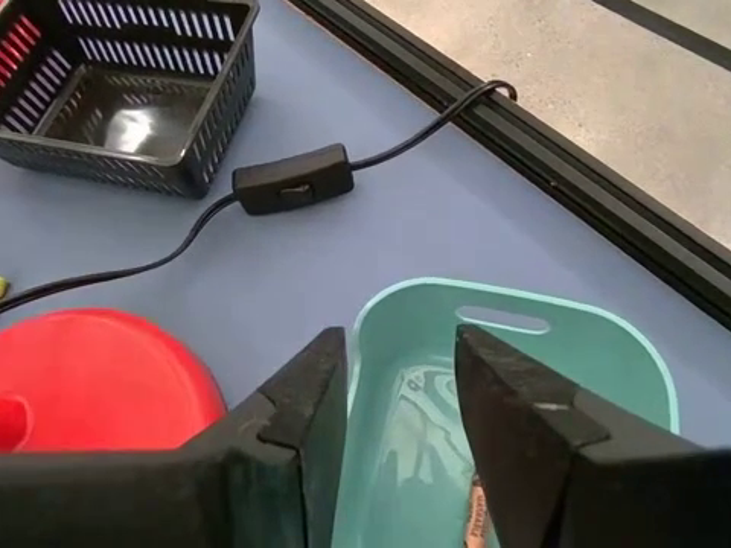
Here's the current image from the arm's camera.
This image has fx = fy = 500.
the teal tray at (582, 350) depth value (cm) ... 18.5
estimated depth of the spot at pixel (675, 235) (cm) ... 22.6
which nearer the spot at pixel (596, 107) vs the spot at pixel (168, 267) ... spot at pixel (168, 267)
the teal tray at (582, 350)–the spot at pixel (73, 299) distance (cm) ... 24.5
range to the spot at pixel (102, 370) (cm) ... 21.0
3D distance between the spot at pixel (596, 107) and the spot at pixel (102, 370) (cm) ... 138.3
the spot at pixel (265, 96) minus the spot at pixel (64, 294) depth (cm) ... 5.0
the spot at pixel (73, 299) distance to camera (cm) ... 25.6
